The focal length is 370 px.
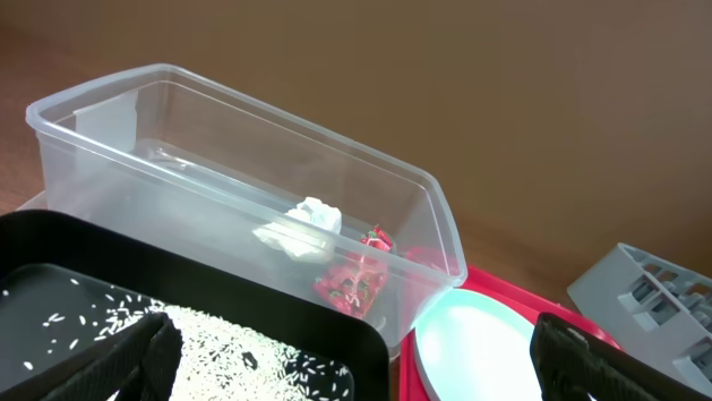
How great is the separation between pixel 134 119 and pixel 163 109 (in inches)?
1.55

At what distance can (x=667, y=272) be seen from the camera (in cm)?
53.4

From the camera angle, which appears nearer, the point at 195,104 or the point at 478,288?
the point at 195,104

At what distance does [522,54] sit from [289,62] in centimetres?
34.0

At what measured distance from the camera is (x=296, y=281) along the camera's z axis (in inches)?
10.62

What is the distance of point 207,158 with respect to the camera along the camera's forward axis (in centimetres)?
41.6

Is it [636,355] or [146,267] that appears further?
[636,355]

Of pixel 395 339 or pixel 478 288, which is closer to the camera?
pixel 395 339

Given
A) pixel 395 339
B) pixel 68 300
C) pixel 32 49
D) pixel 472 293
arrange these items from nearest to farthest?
pixel 68 300, pixel 395 339, pixel 472 293, pixel 32 49

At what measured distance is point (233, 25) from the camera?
0.53 m

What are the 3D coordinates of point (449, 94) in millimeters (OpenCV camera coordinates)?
(143, -161, 558)

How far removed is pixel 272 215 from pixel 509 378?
27.7cm

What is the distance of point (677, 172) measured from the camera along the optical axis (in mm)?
600

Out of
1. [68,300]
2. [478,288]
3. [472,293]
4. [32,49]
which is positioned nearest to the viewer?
[68,300]

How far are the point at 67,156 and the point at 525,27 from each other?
1.798 ft

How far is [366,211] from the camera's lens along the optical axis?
44.0cm

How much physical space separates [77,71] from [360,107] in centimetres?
39.7

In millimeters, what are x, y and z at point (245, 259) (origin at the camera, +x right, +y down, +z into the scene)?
(-80, 43, 264)

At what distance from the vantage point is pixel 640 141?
578mm

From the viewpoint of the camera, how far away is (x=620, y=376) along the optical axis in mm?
64

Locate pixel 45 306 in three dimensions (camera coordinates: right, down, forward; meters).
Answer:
(-0.200, 0.068, 0.234)

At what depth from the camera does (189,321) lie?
26.4 centimetres

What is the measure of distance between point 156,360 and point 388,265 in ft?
0.59
